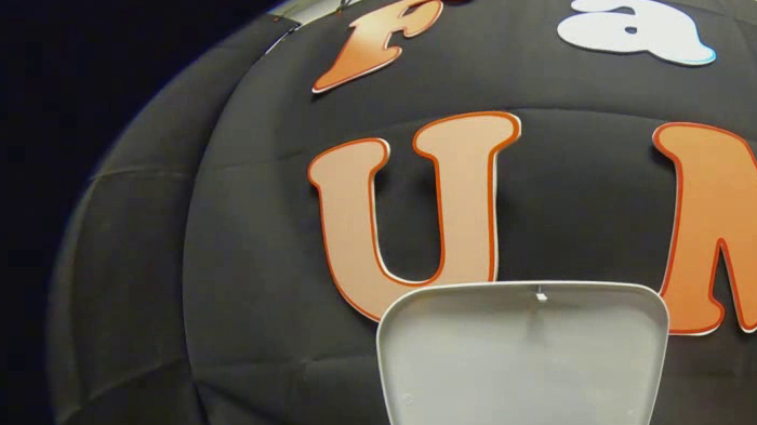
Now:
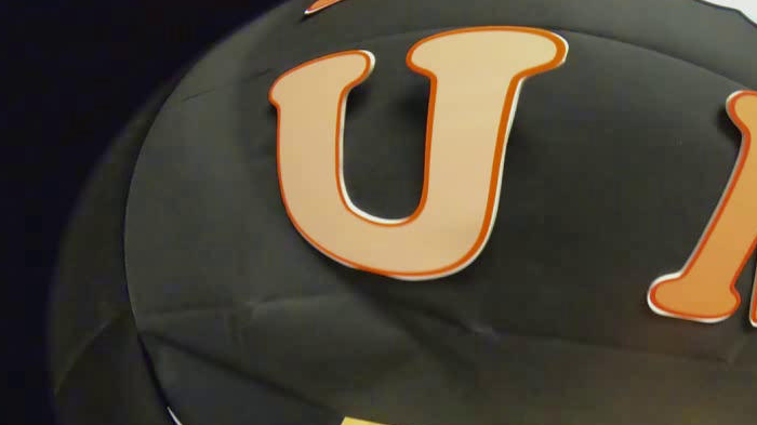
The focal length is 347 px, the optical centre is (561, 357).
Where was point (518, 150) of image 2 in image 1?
[505, 211]
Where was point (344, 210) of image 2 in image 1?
[382, 276]
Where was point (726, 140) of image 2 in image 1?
[662, 170]
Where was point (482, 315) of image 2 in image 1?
hidden
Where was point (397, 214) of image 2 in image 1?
[423, 275]
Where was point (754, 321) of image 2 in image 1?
[745, 327]
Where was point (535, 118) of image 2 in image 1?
[513, 182]
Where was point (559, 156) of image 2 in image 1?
[537, 213]
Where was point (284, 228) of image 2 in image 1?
[333, 296]
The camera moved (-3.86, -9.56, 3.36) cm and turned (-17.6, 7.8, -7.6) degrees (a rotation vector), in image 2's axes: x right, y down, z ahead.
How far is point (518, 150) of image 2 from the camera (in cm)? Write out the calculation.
In image 1: (505, 211)
Lens distortion: too large to triangulate
Estimated depth ≈ 24.7 cm
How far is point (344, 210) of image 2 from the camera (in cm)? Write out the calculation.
In image 1: (382, 276)
Lens distortion: too large to triangulate
Estimated depth ≈ 27.4 cm
